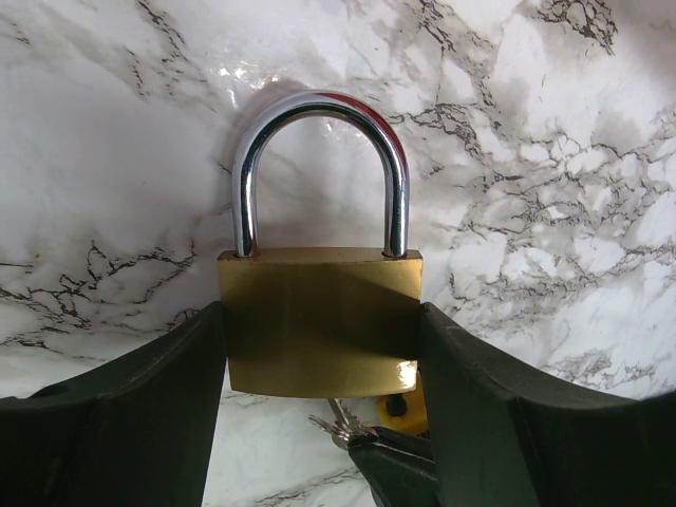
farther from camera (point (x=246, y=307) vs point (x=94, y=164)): Point (x=246, y=307)
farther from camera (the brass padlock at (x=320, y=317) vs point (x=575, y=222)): Point (x=575, y=222)
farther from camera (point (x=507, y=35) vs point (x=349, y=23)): Point (x=507, y=35)
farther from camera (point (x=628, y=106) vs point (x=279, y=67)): Point (x=628, y=106)
